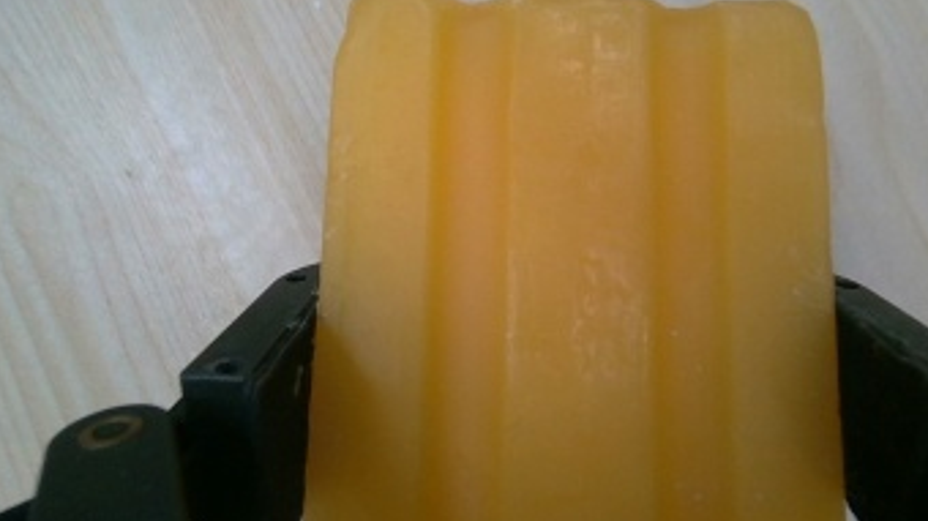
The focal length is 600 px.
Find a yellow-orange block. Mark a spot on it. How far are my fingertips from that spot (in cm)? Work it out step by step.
Where the fingertips would meet: at (548, 285), depth ≈ 11.2 cm
Yellow-orange block: at (571, 293), depth ≈ 7.6 cm
Ahead = object depth - fingertip depth = 7.6 - 11.2 = -3.6 cm
Right of the fingertips ≈ 0.0 cm
Down from the fingertips ≈ -0.1 cm
Distance = √(ahead² + right² + down²) = √((-3.6)² + 0.0² + (-0.1)²) = 3.6 cm
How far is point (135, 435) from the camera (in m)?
0.06
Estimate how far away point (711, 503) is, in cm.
7.3
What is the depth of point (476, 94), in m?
0.08
